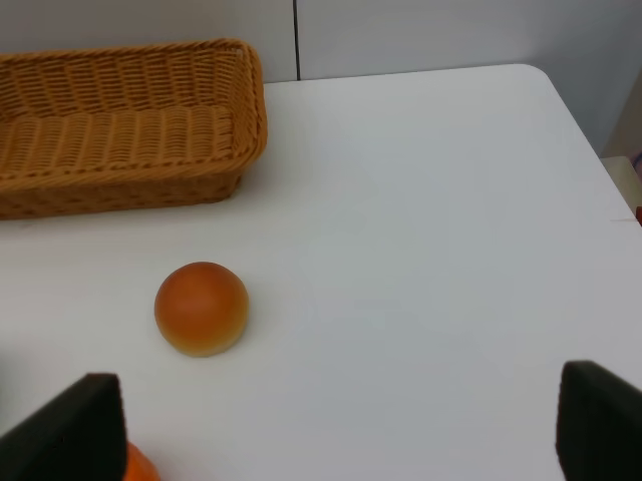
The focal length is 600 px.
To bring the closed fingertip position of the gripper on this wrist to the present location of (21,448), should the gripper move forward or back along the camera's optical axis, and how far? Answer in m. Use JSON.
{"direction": "back", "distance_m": 0.031}

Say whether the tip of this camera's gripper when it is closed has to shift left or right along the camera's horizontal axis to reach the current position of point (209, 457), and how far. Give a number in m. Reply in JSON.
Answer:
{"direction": "left", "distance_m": 0.074}

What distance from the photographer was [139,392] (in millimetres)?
418

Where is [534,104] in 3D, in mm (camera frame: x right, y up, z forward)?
(227, 148, 641)

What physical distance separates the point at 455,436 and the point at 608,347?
0.136m

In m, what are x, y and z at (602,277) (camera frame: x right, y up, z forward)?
(0.223, -0.025, 0.479)

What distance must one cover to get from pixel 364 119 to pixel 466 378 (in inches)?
12.21

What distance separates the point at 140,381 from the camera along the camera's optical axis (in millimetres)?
424

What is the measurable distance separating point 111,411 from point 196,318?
299 mm

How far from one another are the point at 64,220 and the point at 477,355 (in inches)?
14.39

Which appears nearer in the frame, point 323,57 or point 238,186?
point 238,186

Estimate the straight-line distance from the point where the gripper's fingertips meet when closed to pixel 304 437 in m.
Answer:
0.289

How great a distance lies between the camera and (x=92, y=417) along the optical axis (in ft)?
0.343

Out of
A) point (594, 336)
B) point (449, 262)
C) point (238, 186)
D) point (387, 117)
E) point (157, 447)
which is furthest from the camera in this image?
point (387, 117)

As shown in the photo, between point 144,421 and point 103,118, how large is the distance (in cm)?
33.7

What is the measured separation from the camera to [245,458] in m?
0.384

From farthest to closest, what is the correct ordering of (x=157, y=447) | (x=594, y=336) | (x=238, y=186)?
(x=238, y=186) → (x=594, y=336) → (x=157, y=447)

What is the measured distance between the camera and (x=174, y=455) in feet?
1.268

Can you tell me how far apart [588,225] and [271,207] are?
0.273 meters

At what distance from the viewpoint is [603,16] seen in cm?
66.0

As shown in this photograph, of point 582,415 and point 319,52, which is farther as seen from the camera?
point 319,52

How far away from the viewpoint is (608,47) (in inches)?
27.21

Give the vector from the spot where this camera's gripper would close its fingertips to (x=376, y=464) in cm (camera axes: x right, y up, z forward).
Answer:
(3.2, -10.6, 26.0)

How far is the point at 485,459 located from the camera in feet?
1.249

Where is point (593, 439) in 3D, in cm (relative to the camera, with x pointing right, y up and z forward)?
(4.7, -3.3, 10.5)

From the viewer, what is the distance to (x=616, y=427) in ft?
0.319
